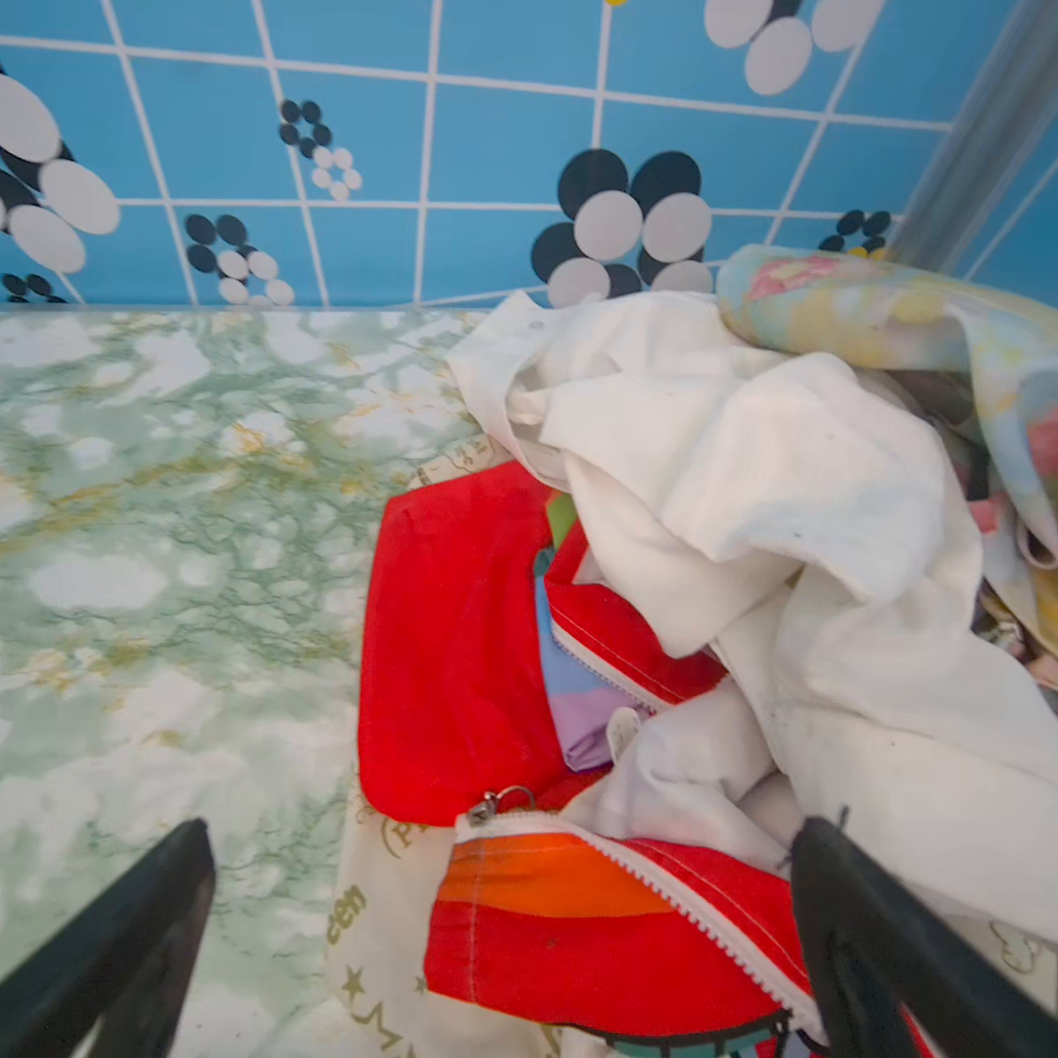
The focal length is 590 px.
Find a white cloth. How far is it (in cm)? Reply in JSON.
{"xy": [784, 538], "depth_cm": 18.9}
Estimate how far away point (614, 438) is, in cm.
27.2
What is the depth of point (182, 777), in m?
0.308
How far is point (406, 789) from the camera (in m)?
0.281
